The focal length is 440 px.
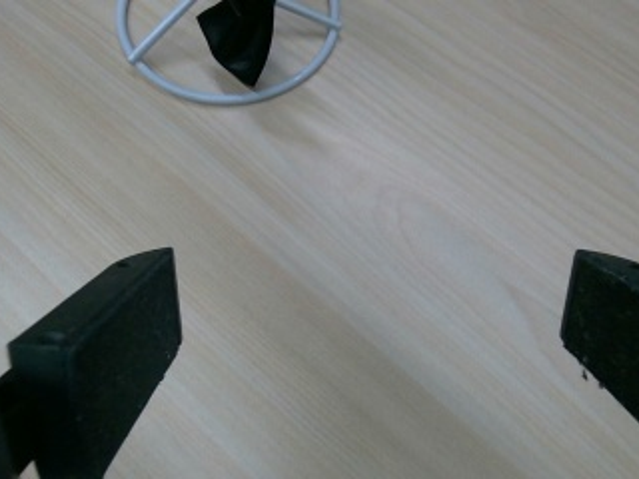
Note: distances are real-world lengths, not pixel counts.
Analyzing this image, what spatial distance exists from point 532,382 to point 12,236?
0.27 metres

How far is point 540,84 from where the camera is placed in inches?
10.33

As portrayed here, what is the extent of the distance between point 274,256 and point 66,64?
6.77 inches

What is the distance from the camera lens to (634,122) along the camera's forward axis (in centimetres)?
25.6

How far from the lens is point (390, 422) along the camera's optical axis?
0.20 m

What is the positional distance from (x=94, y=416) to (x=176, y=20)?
0.798 ft

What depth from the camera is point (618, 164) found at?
0.808 ft

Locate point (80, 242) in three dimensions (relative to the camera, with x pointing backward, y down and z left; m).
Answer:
(-0.225, 0.002, 0.122)

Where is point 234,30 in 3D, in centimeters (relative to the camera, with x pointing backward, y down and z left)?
(-21.9, -10.5, 4.2)

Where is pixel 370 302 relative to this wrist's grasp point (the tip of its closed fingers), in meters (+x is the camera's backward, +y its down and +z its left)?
(-0.106, 0.025, -0.013)

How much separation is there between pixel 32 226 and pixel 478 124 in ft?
0.82

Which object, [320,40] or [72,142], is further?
[320,40]

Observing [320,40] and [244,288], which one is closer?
[244,288]

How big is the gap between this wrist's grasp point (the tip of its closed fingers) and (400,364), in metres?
0.11

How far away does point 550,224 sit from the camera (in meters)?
0.23

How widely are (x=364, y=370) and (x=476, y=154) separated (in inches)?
5.36

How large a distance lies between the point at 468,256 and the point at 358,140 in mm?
88

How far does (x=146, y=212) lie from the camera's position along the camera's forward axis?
0.23 metres

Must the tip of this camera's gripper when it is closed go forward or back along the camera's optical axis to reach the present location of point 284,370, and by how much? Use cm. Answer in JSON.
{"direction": "forward", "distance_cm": 9.5}

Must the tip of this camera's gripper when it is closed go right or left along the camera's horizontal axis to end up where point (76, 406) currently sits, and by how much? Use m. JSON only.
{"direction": "left", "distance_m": 0.046}

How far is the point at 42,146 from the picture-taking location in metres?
0.24

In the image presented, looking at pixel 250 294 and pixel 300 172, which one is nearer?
pixel 250 294

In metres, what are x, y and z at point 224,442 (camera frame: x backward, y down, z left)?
(-0.196, 0.091, 0.043)

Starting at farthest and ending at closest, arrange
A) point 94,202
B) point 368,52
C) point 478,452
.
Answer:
point 368,52
point 94,202
point 478,452

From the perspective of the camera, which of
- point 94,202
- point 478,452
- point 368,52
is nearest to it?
point 478,452

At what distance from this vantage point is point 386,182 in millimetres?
239

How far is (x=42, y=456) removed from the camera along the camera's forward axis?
0.06 m
